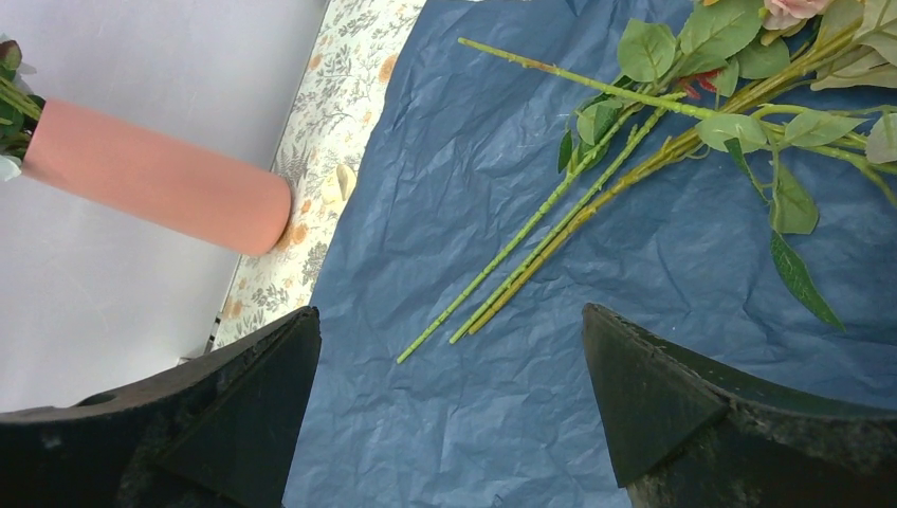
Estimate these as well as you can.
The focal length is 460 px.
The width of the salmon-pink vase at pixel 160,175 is 0.103 metres.
